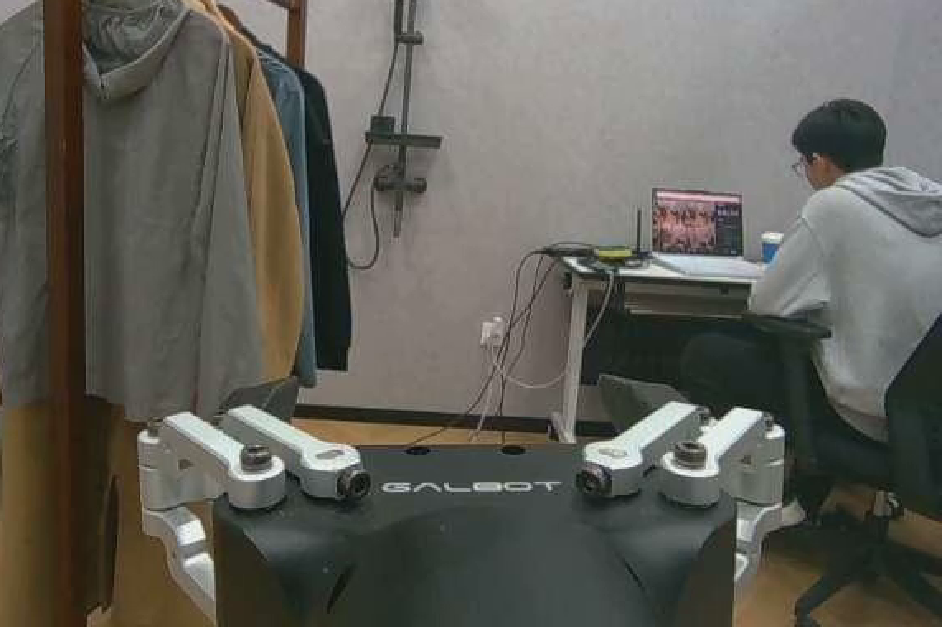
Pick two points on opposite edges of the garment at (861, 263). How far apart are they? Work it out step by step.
Physical size: about 51.7 cm
Opposite edges: (816, 367), (904, 168)
Apparent size = sqrt((904 - 816)^2 + (367 - 168)^2) = 218 px
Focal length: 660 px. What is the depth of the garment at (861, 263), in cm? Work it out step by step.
Depth = focal length * physical size / apparent size = 660 * 51.7 / 218 = 156.5 cm
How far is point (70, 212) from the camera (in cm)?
94.4
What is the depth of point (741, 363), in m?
1.735
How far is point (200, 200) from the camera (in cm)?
96.8
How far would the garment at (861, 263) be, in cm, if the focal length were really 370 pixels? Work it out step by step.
Depth = focal length * physical size / apparent size = 370 * 51.7 / 218 = 87.7 cm
